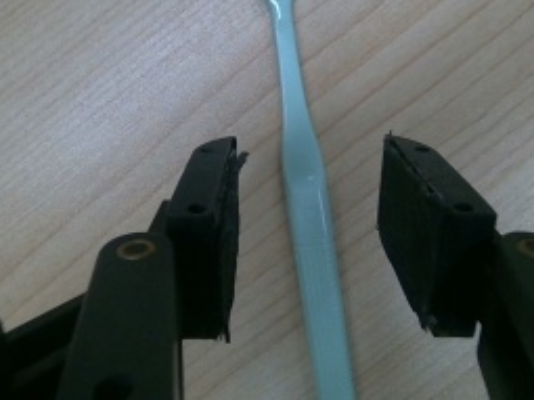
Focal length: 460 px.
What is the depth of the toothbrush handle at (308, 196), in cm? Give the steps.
True size ≈ 1.2 cm
Edges: (288, 200), (325, 194)
Apparent size = √((325 − 288)² + (200 − 194)²) = 37 px
Depth = focal length × true size / apparent size = 460 × 1.2 / 37 = 14.9 cm
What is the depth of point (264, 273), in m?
0.15
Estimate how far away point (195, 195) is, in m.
0.08
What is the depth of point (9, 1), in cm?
13.7
